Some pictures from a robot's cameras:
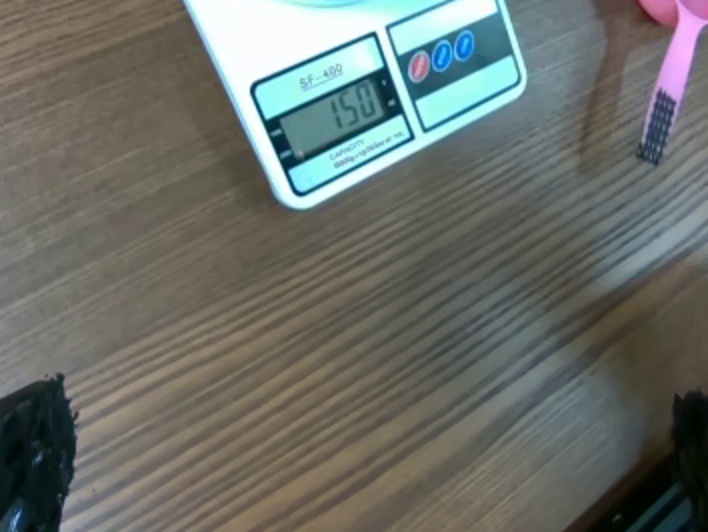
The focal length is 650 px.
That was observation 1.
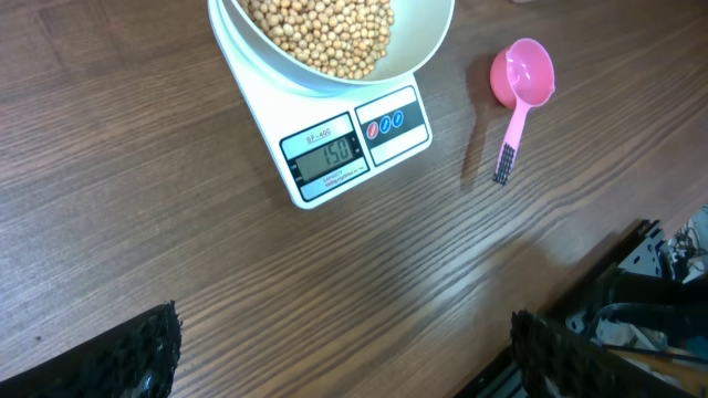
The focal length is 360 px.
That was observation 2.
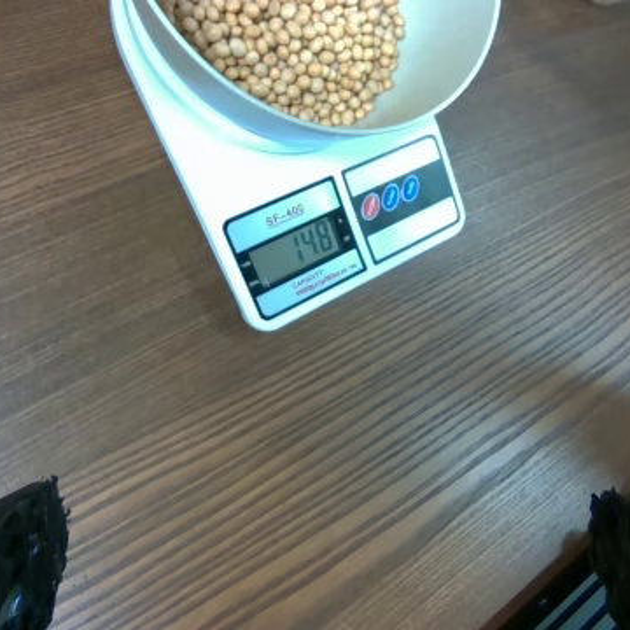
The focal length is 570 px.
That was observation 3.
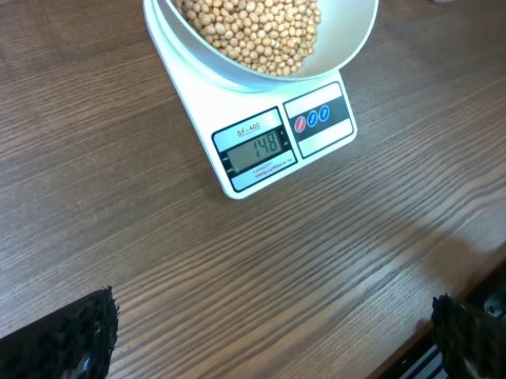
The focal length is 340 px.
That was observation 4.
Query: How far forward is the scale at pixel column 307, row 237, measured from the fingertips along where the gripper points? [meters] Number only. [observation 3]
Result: 0.218
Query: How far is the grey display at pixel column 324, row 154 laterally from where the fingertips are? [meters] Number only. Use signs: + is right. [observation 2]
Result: -0.025
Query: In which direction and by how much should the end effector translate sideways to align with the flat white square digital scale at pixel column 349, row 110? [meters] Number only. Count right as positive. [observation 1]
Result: -0.019
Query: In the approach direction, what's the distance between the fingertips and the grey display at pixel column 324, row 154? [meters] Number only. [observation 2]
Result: 0.214
